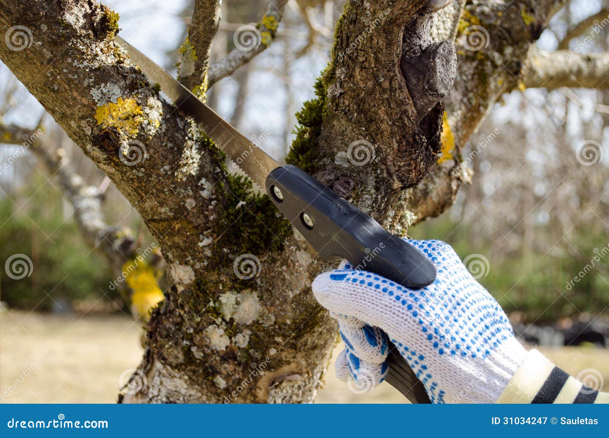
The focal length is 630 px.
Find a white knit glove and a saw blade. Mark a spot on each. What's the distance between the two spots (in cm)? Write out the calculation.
White knit glove: at (424, 330), depth: about 39.0 cm
Saw blade: at (206, 119), depth: about 48.6 cm
Gap in the image plane: about 21.0 cm
Depth gap = 48.6 - 39.0 = 9.6 cm
Total distance = sqrt(gap in the image plane^2 + depth gap^2) = sqrt(21.0^2 + 9.6^2) = 23.1 cm
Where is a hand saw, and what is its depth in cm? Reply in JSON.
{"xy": [310, 210], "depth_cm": 43.3}
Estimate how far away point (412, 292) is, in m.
0.397
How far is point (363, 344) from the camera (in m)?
0.411
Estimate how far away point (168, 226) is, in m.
0.471
